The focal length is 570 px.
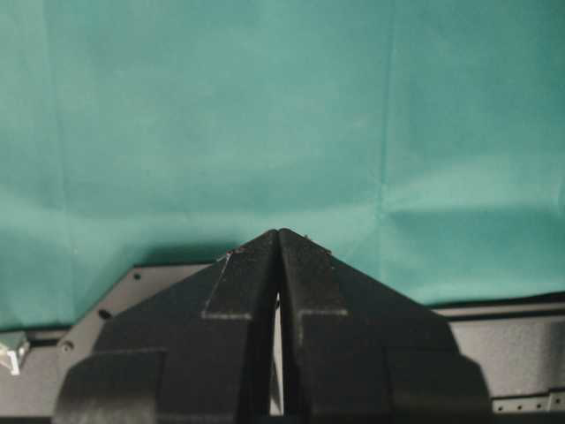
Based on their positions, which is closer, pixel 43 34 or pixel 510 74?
pixel 43 34

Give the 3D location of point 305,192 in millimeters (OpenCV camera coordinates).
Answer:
(18, -20, 404)

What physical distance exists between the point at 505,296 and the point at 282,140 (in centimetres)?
22.3

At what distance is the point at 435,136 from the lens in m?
0.403

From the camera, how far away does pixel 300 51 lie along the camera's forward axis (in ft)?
1.217

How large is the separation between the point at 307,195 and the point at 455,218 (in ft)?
0.374

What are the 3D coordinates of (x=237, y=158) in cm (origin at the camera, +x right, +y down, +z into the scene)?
(-2.8, -4.2, 39.0)

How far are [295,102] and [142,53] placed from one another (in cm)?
10.2

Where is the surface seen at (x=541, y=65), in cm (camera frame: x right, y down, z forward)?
(18.1, -10.7, 39.6)

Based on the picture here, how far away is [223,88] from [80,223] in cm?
13.4

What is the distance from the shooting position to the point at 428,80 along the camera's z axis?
389mm

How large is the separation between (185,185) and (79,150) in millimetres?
72

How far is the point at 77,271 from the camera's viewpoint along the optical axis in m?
0.402

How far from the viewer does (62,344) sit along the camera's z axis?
407 millimetres

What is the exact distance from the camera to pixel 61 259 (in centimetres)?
39.8

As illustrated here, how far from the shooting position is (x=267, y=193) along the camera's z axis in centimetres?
40.1

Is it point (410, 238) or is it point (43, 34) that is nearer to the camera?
point (43, 34)

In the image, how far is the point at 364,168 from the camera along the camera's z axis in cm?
40.4

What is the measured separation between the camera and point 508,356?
1.569 feet

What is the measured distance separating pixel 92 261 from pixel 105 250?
0.012 m

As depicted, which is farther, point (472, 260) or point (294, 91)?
point (472, 260)
